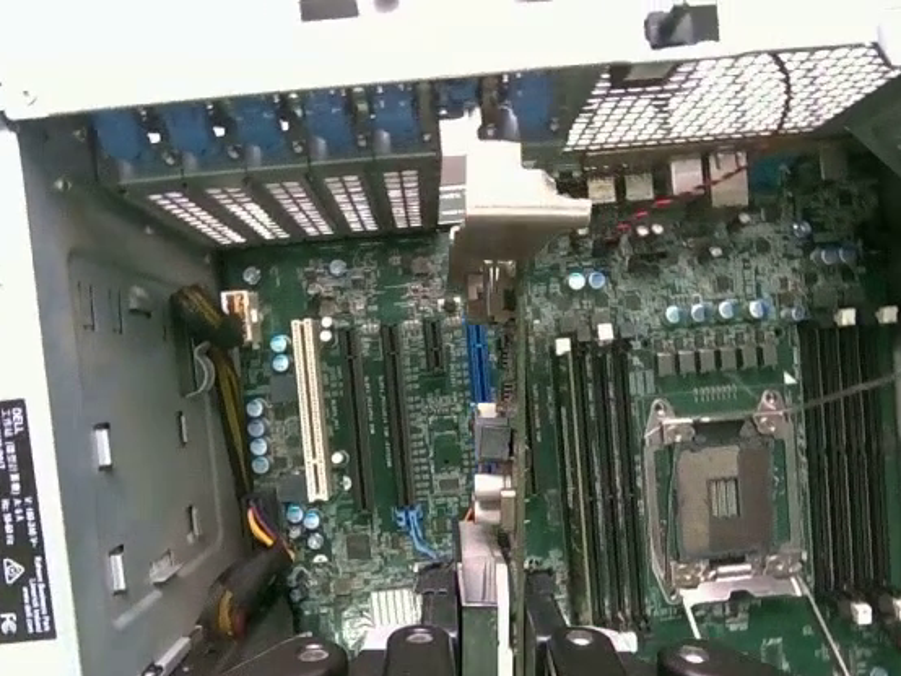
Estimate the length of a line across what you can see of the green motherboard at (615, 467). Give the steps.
Real span ~ 29.9 cm
Endpoints: (284, 515), (893, 428)
Apparent span = sqrt((893 - 284)**2 + (515 - 428)**2) = 615 px
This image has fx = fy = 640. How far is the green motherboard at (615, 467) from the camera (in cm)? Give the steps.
Distance = focal length * real span / apparent span = 640 * 29.9 / 615 = 31.1 cm
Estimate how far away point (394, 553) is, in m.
0.310
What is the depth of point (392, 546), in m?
0.310
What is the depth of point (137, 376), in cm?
21.7
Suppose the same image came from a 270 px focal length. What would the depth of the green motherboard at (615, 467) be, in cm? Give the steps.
Distance = focal length * real span / apparent span = 270 * 29.9 / 615 = 13.1 cm
